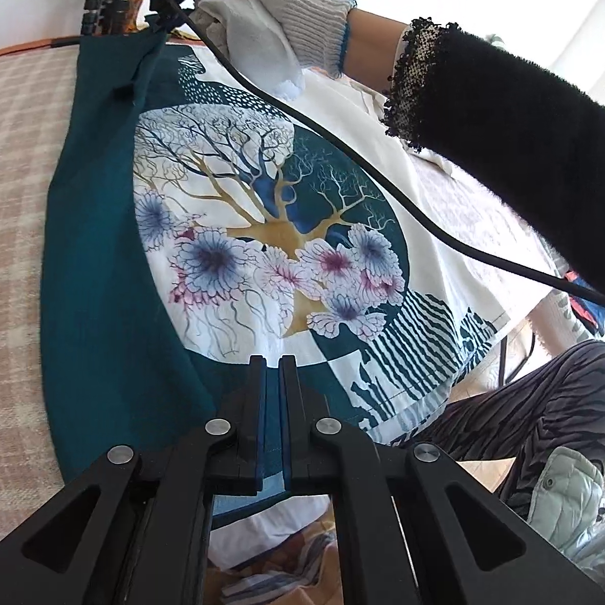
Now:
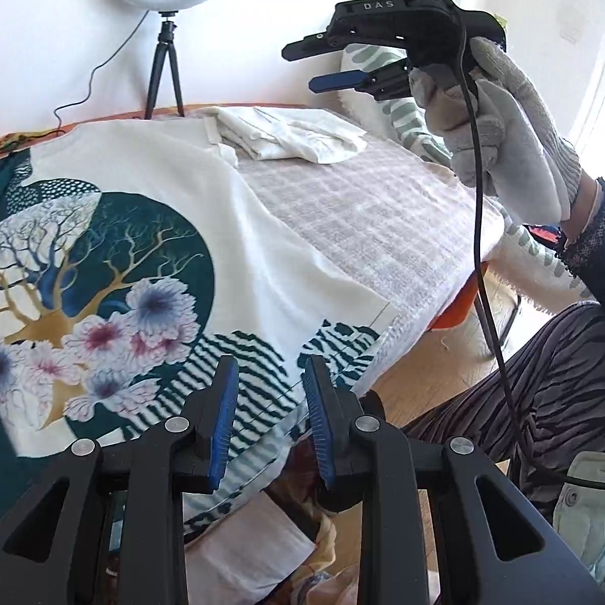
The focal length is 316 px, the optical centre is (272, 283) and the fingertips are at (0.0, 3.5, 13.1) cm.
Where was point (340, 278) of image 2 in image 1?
[477, 280]
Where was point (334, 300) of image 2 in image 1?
[474, 295]
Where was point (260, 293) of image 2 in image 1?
[442, 270]
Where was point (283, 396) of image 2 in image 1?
[458, 353]
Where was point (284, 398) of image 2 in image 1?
[459, 355]
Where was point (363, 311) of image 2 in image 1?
[490, 311]
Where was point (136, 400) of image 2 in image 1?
[371, 328]
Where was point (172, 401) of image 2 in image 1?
[394, 335]
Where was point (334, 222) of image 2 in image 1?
[466, 233]
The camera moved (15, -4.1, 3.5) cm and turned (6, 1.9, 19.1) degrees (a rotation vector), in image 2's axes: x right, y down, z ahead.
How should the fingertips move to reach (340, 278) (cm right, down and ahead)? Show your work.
Same point in image 1: (477, 280)
Lens distortion: too large to triangulate
Depth by eye ≈ 27.3 cm
Right of the camera = (x - centre x) × depth / focal length = (340 - 272) × 27.3 / 316 = 5.9 cm
Down from the camera = (y - centre y) × depth / focal length = (278 - 283) × 27.3 / 316 = -0.4 cm
From the fingertips = (right, down, depth) - fingertips = (5.9, -0.4, 27.3) - (0.0, 3.5, 13.1) = (5.9, -3.9, 14.2) cm
Between the fingers? no
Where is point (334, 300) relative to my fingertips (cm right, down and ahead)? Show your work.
Same point in image 1: (474, 295)
Lens distortion: too large to triangulate
Depth by eye ≈ 26.0 cm
Right of the camera = (x - centre x) × depth / focal length = (334 - 272) × 26.0 / 316 = 5.1 cm
Down from the camera = (y - centre y) × depth / focal length = (300 - 283) × 26.0 / 316 = 1.4 cm
From the fingertips = (right, down, depth) - fingertips = (5.1, 1.4, 26.0) - (0.0, 3.5, 13.1) = (5.1, -2.1, 12.9) cm
Between the fingers? no
